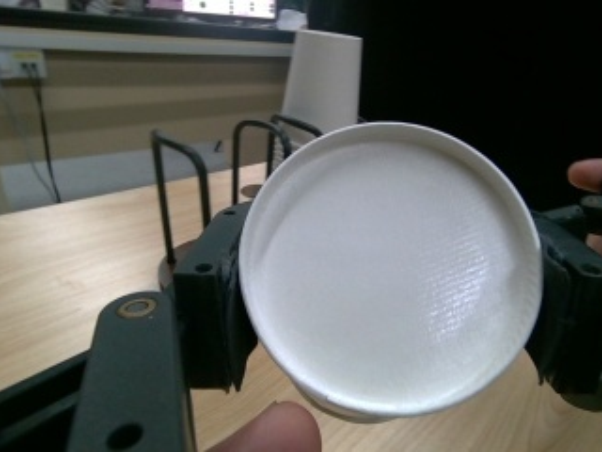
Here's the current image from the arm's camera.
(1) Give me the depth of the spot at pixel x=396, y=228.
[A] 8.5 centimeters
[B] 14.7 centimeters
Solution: [A] 8.5 centimeters
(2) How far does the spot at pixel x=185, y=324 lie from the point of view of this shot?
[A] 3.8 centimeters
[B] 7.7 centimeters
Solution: [B] 7.7 centimeters
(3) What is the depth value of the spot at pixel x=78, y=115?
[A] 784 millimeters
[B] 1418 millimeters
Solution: [B] 1418 millimeters
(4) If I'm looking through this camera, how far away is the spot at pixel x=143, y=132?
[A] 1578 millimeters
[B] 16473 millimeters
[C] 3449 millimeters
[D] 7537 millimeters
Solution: [A] 1578 millimeters
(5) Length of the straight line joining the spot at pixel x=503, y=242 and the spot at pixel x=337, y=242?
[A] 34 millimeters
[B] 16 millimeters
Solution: [A] 34 millimeters
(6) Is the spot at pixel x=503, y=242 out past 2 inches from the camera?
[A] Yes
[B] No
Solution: [A] Yes
